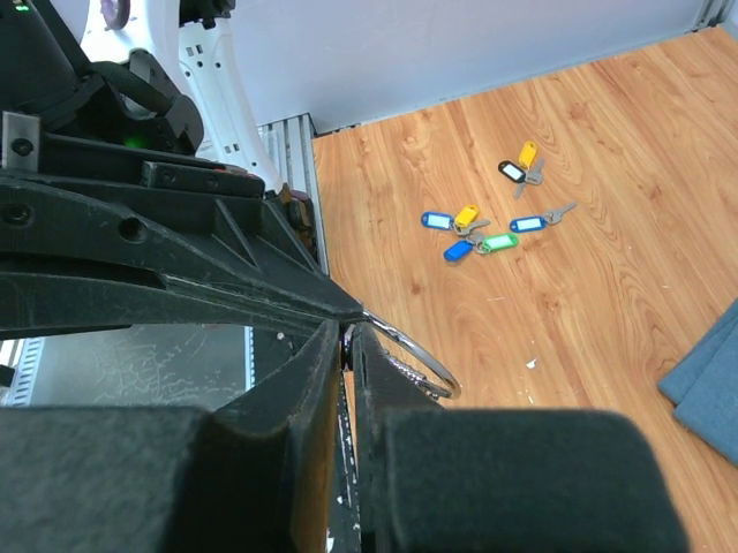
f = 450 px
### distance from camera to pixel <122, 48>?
30 cm

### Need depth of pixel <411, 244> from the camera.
65 cm

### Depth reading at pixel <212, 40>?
44 cm

